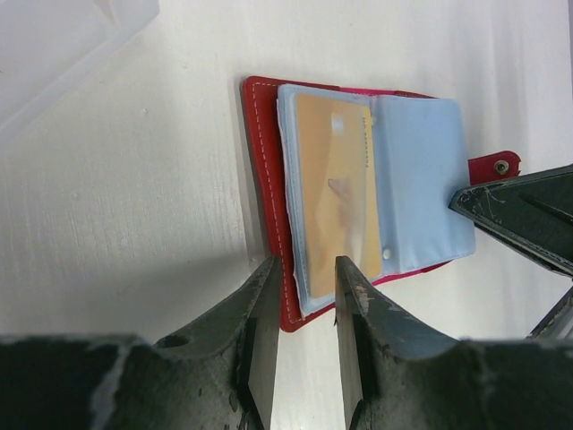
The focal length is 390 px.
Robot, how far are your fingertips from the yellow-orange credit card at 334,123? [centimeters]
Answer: 6.3 cm
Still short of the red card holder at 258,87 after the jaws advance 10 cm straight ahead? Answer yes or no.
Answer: no
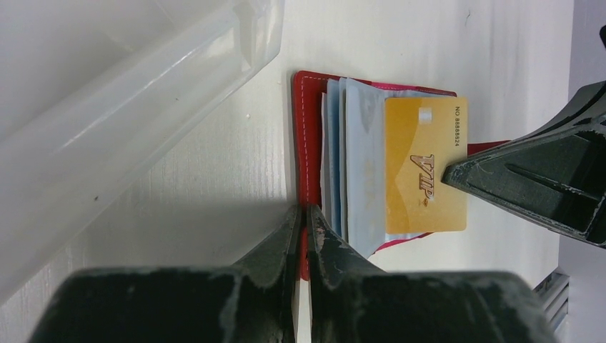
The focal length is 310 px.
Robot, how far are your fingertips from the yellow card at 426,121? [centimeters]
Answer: 9.5 cm
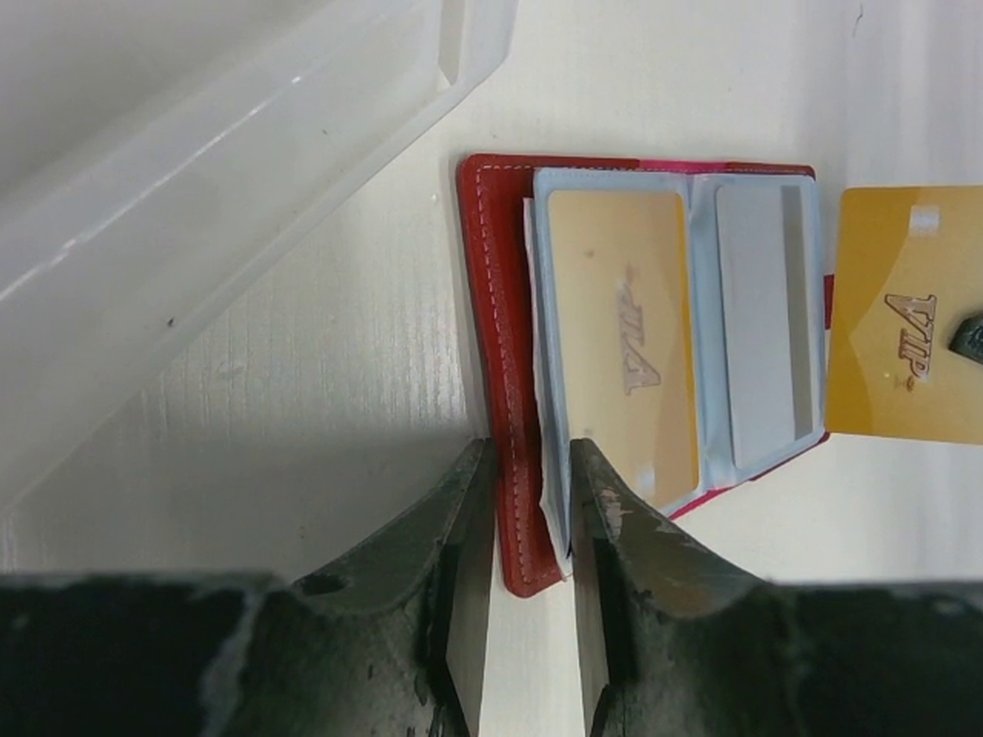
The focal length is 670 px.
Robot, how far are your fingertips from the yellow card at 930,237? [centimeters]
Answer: 15.8 cm
